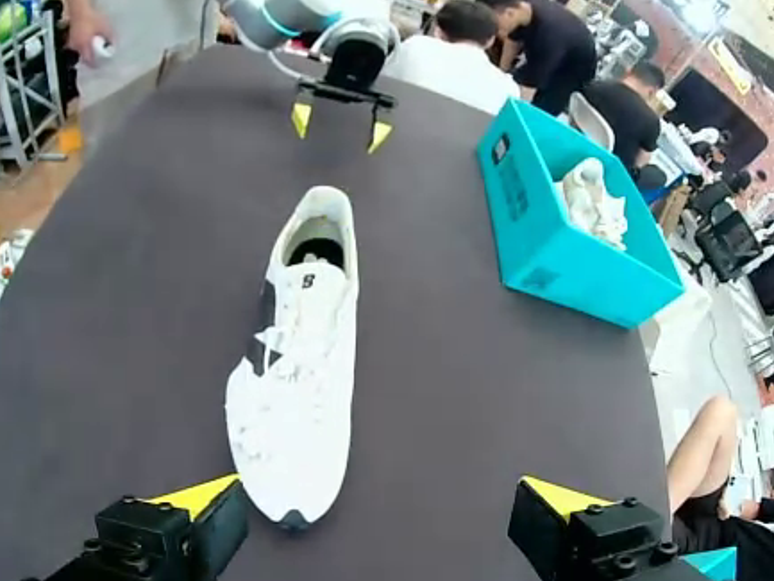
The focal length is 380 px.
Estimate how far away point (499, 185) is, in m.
0.557
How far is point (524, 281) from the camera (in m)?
0.491
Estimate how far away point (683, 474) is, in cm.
64.3
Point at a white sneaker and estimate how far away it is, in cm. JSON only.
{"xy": [295, 354], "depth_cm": 28.6}
